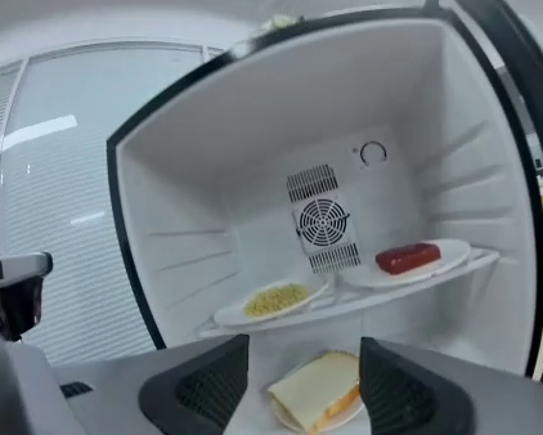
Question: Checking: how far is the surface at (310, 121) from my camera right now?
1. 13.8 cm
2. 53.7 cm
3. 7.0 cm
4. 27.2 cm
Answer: 4. 27.2 cm

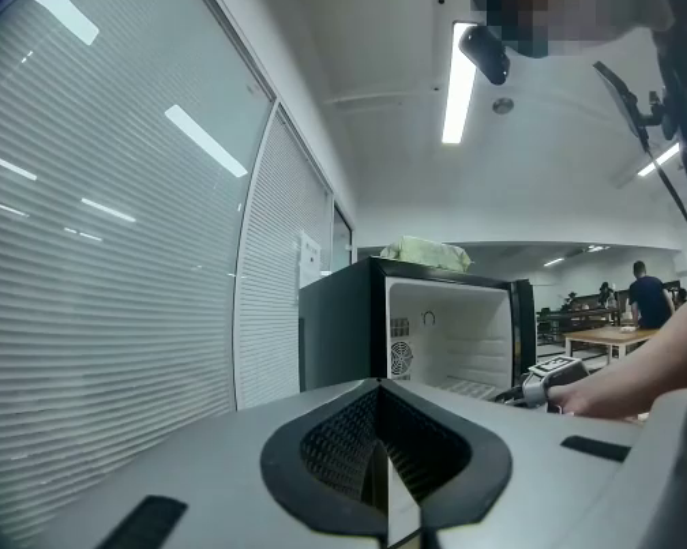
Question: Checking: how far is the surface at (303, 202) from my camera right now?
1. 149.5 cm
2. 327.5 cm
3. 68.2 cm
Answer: 1. 149.5 cm

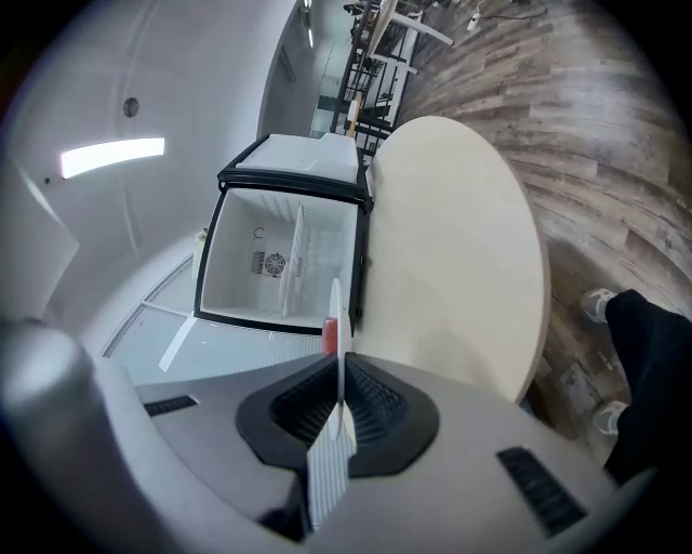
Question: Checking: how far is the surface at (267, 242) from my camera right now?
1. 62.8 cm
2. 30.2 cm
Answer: 1. 62.8 cm

